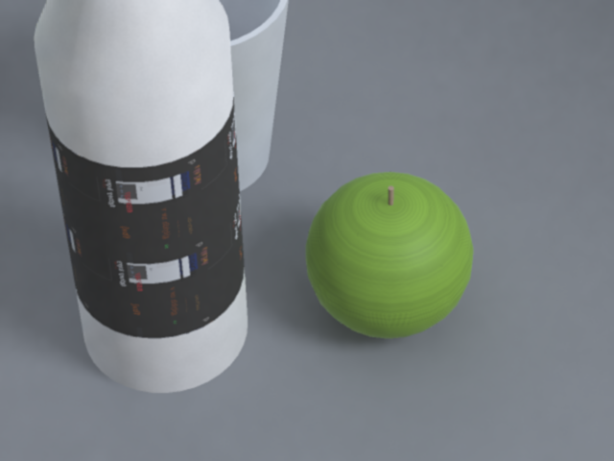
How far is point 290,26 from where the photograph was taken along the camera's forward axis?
1.008 m

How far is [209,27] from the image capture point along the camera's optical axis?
2.365 feet

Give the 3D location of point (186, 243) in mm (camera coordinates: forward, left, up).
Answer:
(781, 50, -5)

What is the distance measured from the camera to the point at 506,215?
919 millimetres

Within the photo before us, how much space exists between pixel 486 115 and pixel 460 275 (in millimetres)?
149

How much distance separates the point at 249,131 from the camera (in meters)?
0.897

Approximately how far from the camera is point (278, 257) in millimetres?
904

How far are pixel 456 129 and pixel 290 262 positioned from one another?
120 millimetres

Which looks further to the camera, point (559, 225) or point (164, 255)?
point (559, 225)

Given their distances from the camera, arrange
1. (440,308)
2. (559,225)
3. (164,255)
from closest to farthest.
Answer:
(164,255) < (440,308) < (559,225)

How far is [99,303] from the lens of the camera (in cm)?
81.6

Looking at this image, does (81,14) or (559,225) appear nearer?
(81,14)

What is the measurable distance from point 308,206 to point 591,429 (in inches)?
7.20

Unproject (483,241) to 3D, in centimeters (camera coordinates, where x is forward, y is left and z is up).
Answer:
(90.9, -8.5, -0.5)

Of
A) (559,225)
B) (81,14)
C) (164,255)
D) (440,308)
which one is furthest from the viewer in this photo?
(559,225)

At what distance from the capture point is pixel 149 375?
0.843 m

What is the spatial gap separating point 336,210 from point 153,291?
94 millimetres

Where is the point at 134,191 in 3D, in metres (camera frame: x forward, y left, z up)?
(0.750, 0.068, 0.015)

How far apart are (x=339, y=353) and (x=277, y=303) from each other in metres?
0.041

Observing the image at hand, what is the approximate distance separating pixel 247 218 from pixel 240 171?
0.076ft

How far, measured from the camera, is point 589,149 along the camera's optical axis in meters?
0.947

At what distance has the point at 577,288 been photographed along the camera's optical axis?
2.916ft
